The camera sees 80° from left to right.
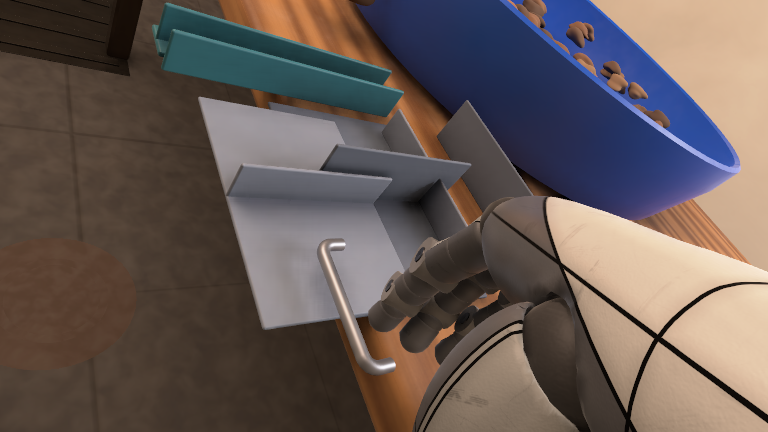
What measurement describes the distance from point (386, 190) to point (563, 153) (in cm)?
26.6

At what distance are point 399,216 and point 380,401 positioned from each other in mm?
147

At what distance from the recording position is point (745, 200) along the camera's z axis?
1.675m

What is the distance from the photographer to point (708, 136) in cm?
82.3

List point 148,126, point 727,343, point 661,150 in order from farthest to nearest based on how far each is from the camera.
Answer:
point 148,126
point 661,150
point 727,343

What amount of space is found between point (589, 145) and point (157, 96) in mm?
1253

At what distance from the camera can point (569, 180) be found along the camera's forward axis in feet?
1.846

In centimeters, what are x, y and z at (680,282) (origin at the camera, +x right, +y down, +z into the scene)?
(4.3, 1.0, 6.7)

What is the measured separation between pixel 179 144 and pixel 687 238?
1224mm

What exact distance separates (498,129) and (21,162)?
3.393 feet

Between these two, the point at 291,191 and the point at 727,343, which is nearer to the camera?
the point at 727,343

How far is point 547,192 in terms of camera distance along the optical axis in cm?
59.0

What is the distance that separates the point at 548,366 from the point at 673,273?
0.98 inches

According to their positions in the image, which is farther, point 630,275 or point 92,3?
point 92,3

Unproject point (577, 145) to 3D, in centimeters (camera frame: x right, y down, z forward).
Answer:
(21.9, -8.0, 51.8)

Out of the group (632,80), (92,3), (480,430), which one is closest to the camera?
(480,430)

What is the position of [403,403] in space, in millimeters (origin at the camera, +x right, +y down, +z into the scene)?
(12, 115, 280)

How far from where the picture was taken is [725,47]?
5.676 feet

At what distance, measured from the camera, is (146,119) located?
1.269 m

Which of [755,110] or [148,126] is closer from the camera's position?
[148,126]

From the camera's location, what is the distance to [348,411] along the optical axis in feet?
3.452

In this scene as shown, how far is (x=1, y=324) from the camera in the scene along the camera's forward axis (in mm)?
799

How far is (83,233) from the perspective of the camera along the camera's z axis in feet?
3.202
